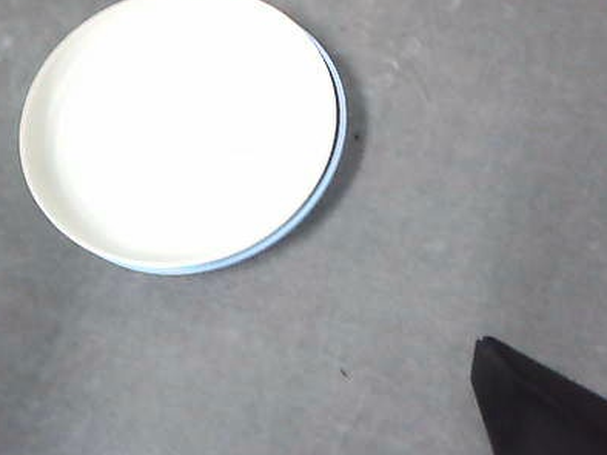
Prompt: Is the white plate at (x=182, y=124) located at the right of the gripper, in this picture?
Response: nope

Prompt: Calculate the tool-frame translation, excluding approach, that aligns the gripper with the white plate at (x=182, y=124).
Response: It's 2 centimetres left and 5 centimetres down.

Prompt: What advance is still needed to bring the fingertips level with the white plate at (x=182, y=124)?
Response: The white plate at (x=182, y=124): 35 centimetres.

